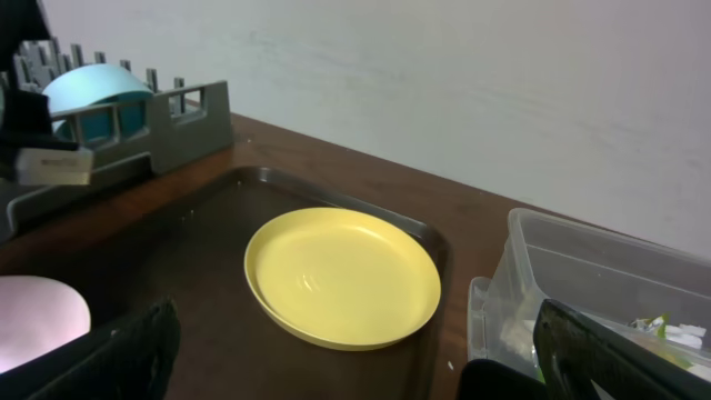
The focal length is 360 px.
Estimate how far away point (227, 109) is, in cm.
53.8
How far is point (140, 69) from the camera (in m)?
0.72
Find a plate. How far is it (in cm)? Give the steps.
Pixel: (341, 276)
Opposite edges: (244, 255), (438, 303)
Size in the image = sqrt((438 - 244)^2 + (303 - 255)^2) = 200 px
Actual size: about 18.1 cm
Depth = focal length * actual size / size in the image = 360 * 18.1 / 200 = 32.6 cm
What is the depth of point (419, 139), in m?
0.60
